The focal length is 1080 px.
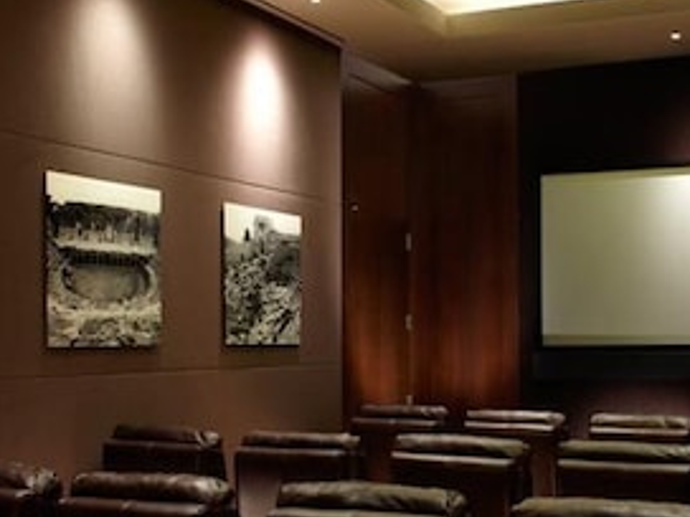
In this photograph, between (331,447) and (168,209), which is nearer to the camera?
(331,447)

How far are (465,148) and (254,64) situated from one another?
2446 mm

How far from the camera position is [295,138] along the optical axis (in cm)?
740

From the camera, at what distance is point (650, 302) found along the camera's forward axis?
317 inches

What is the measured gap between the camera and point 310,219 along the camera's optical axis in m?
7.51

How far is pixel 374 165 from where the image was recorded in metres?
8.52

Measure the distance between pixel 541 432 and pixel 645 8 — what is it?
3.26 m

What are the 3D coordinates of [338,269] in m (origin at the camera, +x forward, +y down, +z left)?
(7.78, 0.09, 0.03)

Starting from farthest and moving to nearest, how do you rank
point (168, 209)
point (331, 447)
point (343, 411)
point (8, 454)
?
point (343, 411)
point (168, 209)
point (8, 454)
point (331, 447)

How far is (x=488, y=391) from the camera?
8.63 meters

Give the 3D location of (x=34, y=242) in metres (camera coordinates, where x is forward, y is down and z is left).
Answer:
(5.33, -0.07, 1.44)

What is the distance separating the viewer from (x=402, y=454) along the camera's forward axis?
4137 mm

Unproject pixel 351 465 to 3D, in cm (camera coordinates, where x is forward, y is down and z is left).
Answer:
(415, 80, -3)

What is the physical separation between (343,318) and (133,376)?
7.66 feet

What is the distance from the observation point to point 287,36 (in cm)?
738

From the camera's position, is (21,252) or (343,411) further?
(343,411)

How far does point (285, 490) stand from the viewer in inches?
114

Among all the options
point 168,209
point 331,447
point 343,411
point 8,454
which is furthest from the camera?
point 343,411

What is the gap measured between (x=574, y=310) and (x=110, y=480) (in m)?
5.85

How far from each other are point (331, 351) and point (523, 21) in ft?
8.64

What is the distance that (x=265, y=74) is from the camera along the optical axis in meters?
7.12

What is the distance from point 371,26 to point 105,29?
2.15 m

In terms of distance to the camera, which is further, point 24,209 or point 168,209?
point 168,209
